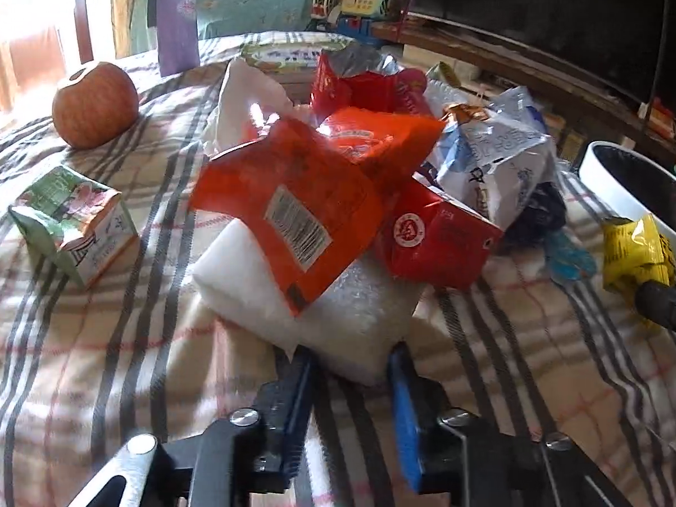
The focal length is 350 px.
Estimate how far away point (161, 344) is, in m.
0.128
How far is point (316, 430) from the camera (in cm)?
11.3
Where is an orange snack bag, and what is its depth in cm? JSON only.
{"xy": [313, 211], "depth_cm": 10.1}
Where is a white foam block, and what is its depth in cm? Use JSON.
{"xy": [353, 326], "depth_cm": 11.7}
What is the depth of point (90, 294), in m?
0.142
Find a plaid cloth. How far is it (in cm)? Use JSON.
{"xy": [138, 341], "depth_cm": 12.8}
